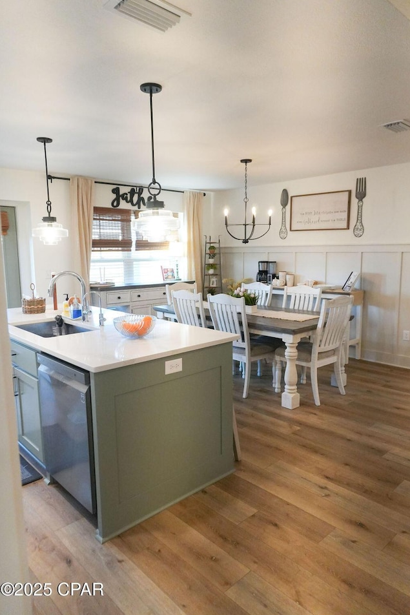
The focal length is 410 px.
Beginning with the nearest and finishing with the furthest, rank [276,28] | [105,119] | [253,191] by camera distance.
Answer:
[276,28] → [105,119] → [253,191]

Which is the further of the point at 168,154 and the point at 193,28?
the point at 168,154

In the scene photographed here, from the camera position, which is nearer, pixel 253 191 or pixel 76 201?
pixel 76 201

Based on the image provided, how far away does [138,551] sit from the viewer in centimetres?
197

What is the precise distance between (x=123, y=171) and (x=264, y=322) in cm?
284

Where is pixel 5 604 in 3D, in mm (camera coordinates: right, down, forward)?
(-392, 583, 801)

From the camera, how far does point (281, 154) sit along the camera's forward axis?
166 inches

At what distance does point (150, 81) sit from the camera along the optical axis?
236 cm

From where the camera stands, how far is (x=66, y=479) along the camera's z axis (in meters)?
2.32

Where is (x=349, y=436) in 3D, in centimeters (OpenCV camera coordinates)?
(112, 100, 316)

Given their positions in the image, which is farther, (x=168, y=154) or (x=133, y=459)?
(x=168, y=154)

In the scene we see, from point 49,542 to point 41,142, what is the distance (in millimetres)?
3204

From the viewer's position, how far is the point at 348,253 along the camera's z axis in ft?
17.6

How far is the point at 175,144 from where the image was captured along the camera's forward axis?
3.79 m

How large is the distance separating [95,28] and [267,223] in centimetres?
466

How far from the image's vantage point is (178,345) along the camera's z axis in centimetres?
232

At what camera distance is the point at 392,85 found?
244cm

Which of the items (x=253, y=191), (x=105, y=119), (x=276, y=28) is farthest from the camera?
(x=253, y=191)

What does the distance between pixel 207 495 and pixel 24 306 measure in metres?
2.23

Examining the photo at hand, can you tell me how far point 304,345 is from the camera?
4.12 m

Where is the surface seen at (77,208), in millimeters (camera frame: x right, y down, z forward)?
(-1719, -1323, 5482)

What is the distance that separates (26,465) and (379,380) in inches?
141

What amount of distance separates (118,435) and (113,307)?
3.88 metres
